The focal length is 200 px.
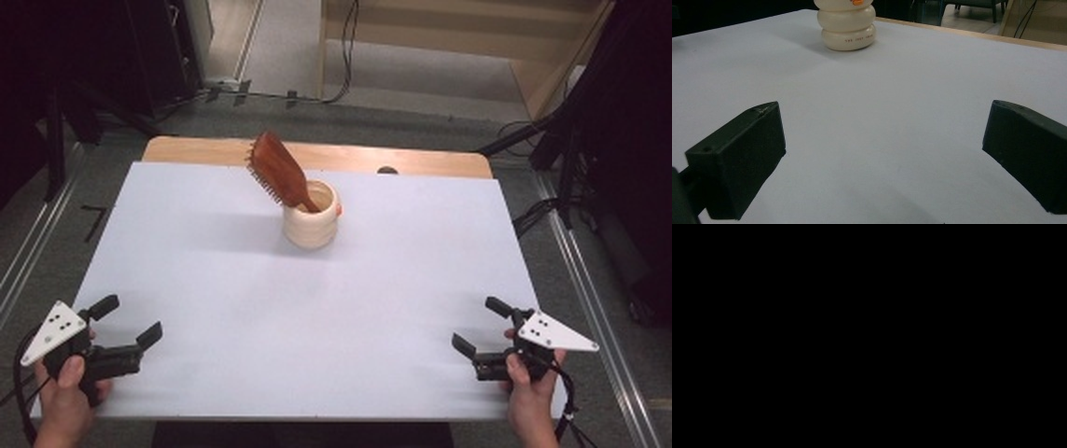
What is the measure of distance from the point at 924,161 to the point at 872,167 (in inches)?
1.62

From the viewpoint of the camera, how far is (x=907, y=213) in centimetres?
13.0

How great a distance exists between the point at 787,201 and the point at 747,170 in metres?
0.089

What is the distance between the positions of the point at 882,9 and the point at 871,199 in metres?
1.403

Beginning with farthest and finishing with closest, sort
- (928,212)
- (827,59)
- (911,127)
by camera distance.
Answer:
(827,59) → (911,127) → (928,212)

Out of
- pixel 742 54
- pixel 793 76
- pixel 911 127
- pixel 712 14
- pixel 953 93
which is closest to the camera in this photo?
pixel 911 127

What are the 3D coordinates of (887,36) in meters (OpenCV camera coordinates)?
(0.038, -0.152, 0.412)

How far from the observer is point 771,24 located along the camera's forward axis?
0.548 m

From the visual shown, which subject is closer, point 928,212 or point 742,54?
point 928,212

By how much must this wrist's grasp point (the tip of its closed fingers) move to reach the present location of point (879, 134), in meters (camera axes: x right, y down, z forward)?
(0.001, 0.015, 0.076)

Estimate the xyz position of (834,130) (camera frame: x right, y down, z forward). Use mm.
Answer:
(-34, 18, 198)

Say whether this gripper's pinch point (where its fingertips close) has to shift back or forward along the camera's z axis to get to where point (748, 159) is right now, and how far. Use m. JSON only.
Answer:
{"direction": "back", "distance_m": 0.046}

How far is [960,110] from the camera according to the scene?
0.686 feet

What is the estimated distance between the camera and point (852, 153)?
0.173m

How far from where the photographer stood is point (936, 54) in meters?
0.327

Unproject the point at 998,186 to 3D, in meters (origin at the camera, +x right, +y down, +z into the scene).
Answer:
(0.090, 0.052, 0.140)

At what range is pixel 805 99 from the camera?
24.4 cm

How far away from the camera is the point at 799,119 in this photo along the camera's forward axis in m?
0.214

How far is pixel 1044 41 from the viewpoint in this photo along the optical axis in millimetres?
1163

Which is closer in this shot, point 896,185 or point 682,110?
point 896,185

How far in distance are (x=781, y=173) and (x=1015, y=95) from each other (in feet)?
0.818

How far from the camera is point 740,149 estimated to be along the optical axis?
0.063m

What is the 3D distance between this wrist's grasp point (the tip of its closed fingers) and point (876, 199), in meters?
0.060

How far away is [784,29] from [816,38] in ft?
0.435

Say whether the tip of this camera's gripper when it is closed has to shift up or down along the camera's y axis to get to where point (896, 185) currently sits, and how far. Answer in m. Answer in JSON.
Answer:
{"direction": "down", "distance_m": 0.047}

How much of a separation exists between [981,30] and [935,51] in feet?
8.824
